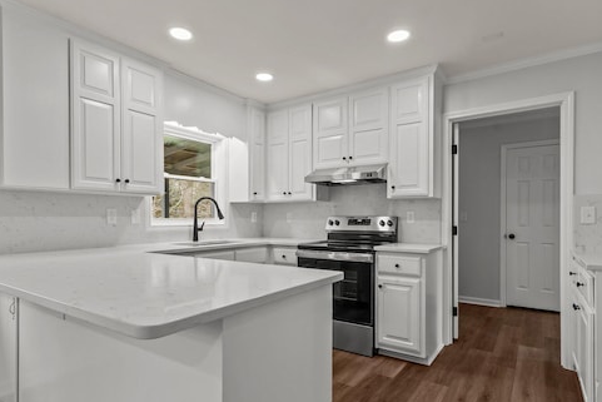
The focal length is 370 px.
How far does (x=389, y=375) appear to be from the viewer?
266cm

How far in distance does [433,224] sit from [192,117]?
2.54 meters

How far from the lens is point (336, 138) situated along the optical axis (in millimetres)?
3776

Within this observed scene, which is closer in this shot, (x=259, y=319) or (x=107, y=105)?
(x=259, y=319)

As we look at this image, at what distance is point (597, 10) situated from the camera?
2.44 meters

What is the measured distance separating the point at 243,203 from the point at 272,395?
328 cm

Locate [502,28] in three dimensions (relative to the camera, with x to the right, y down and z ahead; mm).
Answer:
(1393, -1187, 2638)

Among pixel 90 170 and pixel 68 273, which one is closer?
pixel 68 273

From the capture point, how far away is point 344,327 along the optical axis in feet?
10.4

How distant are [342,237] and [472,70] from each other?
1.95 metres

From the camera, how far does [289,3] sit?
2320 millimetres

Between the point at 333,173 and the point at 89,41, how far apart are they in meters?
2.23

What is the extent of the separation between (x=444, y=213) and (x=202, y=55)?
2.51 m

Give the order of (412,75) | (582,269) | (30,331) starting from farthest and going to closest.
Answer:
(412,75), (582,269), (30,331)

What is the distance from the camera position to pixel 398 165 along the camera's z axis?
11.0 feet

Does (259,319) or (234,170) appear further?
(234,170)

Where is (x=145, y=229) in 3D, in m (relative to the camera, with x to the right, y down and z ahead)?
(-1.38, 0.26, 3.24)

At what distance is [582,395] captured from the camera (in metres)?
2.30

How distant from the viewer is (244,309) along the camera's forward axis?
1017 mm

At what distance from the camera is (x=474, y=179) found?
16.4 feet

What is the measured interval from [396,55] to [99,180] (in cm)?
247

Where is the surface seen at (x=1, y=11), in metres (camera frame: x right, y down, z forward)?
(-1.76, -1.11, 2.22)

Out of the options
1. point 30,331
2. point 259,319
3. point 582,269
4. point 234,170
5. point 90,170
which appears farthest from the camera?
point 234,170
